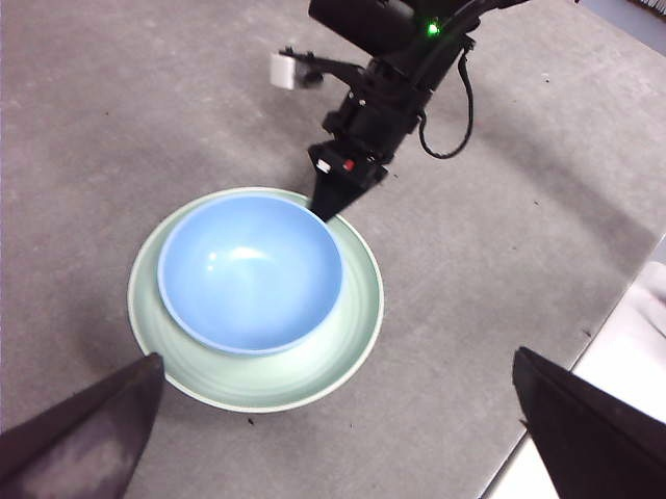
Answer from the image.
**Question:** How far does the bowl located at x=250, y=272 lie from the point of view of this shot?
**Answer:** 41.8 cm.

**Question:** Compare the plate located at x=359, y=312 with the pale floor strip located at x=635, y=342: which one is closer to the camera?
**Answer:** The plate.

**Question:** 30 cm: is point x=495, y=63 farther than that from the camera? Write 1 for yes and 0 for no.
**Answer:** 1

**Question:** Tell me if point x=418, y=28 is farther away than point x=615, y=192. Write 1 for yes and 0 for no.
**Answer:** 0

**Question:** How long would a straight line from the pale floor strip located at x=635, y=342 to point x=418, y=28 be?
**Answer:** 35.3 cm.

